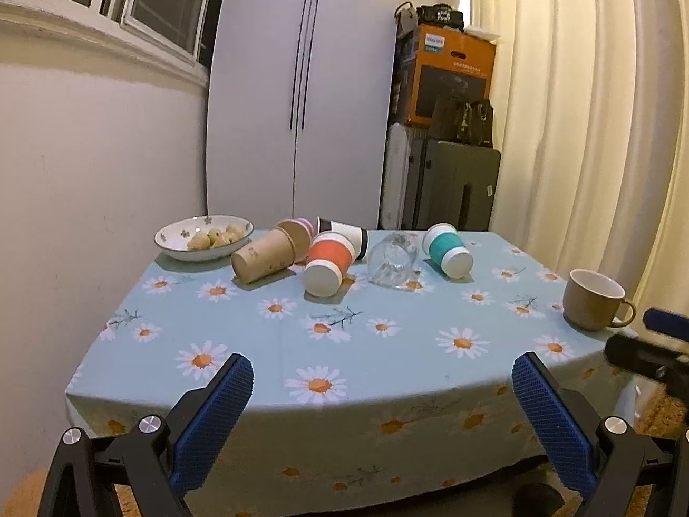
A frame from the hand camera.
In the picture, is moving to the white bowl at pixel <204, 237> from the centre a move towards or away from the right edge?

away from

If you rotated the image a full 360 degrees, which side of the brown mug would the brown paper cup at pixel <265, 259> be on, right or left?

left

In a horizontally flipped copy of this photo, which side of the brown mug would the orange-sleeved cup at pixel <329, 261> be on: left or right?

right

